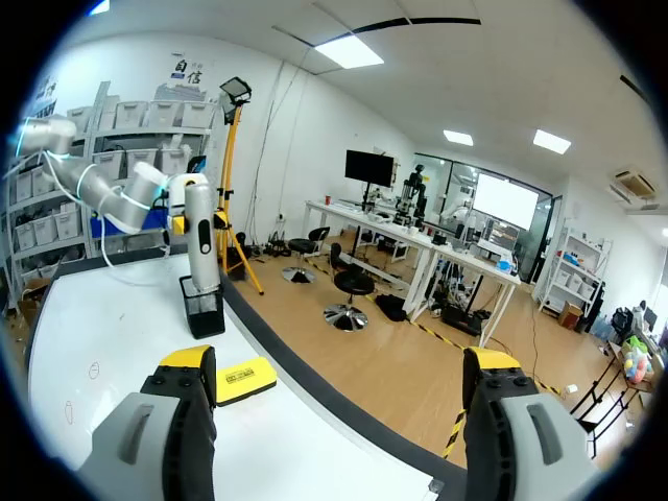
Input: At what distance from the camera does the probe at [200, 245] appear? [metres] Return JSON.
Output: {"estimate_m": 0.31}
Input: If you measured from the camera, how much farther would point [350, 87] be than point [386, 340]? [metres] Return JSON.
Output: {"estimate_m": 1.17}
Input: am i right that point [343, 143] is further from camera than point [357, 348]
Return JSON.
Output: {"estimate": true}
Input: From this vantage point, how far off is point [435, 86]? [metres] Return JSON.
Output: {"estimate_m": 2.10}
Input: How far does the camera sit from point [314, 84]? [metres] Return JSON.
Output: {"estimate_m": 2.48}
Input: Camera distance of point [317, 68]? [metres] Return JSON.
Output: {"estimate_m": 2.20}
